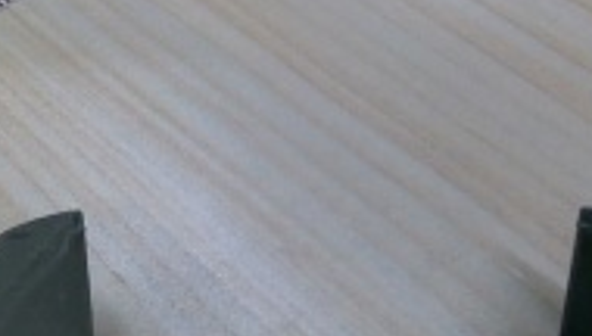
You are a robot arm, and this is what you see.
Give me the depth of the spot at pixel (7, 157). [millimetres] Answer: 120mm
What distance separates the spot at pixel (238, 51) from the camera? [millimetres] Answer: 135mm
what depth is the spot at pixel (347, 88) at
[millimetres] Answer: 130mm
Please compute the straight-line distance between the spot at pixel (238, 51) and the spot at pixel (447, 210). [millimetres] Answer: 51mm
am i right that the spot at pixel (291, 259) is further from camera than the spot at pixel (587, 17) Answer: nope
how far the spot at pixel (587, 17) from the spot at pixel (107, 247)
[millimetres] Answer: 105mm
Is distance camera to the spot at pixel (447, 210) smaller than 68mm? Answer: nope
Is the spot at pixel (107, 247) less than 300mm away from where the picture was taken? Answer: yep
